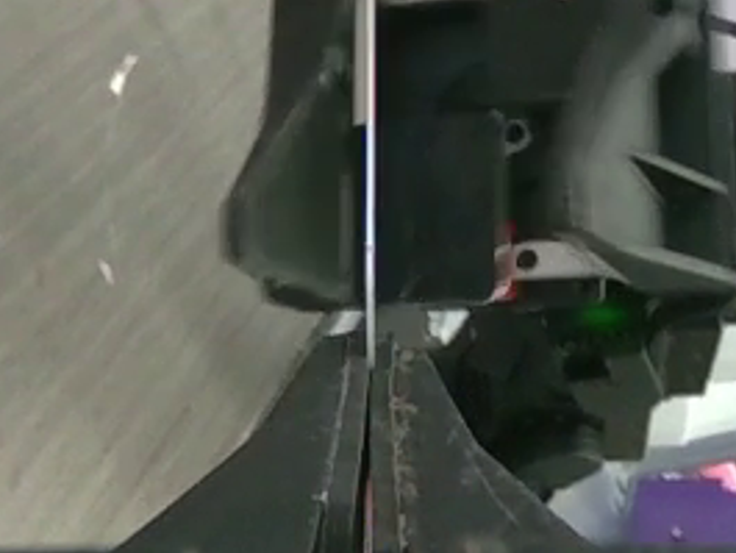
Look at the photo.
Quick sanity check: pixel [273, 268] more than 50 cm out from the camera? no
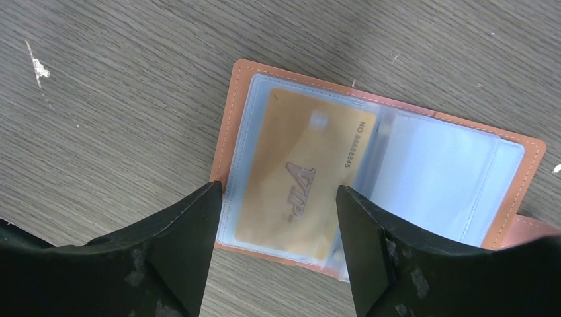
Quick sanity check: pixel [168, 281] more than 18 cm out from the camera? no
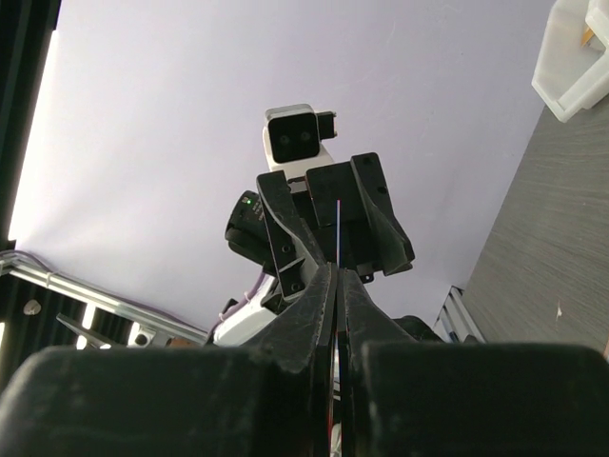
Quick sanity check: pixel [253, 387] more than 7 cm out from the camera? no
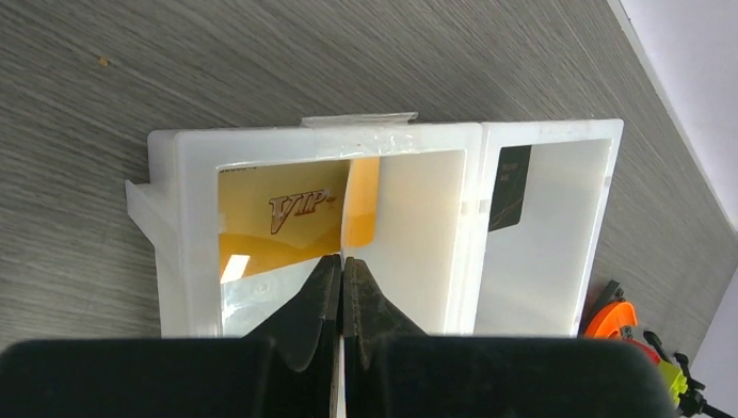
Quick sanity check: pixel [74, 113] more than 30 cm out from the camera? no
